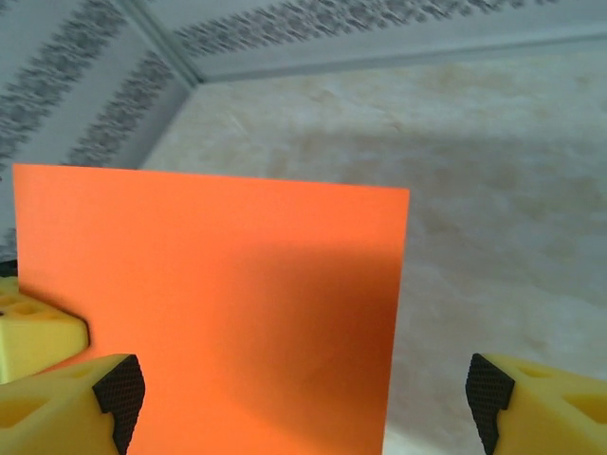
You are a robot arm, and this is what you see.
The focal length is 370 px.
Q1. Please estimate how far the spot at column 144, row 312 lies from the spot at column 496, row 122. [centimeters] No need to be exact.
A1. Roughly 42 centimeters.

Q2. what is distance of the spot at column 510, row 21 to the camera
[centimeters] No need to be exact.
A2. The depth is 46 centimeters.

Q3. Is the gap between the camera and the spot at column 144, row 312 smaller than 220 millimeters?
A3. Yep

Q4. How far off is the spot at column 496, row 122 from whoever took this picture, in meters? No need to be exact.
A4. 0.42 meters from the camera.

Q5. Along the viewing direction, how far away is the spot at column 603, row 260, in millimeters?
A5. Estimated at 309 millimeters.

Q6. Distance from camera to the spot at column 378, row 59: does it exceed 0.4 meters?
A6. Yep

